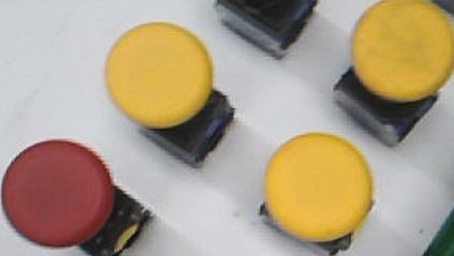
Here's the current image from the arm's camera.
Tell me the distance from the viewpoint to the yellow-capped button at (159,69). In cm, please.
27.3 cm

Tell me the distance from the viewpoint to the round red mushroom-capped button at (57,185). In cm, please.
26.8 cm

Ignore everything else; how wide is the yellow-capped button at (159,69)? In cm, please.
3.7 cm

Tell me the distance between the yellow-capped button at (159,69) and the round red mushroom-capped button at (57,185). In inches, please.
2.1 in

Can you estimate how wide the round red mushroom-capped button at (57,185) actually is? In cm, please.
3.7 cm

